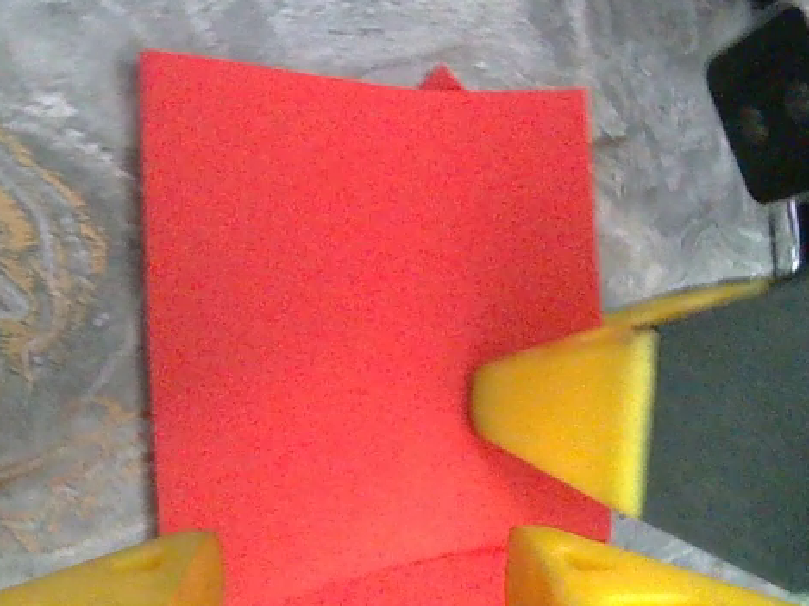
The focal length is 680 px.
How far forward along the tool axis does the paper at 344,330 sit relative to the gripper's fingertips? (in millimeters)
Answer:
about 53 mm
